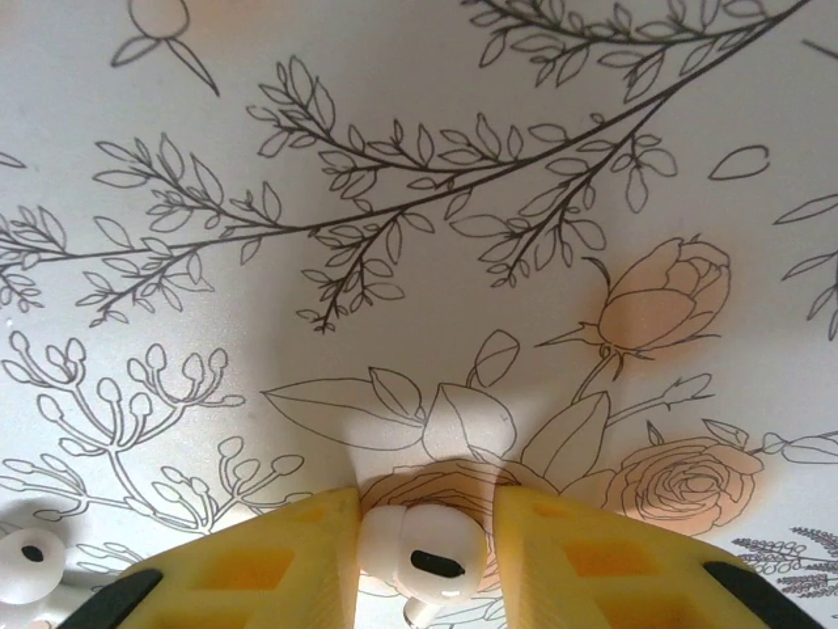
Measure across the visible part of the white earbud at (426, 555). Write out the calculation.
Real span ≈ 2.1 cm
Endpoints: (381, 506), (466, 598)
Span in the image = √((466 − 381)² + (598 − 506)²) = 125 px
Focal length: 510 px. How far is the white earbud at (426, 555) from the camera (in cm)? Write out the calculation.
Distance from the camera = focal length × real span / span in the image = 510 × 2.1 / 125 = 8.6 cm
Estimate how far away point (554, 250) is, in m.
0.068
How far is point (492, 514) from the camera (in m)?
0.093
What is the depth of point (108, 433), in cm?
8.4
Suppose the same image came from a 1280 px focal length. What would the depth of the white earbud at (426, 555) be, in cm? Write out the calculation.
Distance from the camera = focal length × real span / span in the image = 1280 × 2.1 / 125 = 21.5 cm
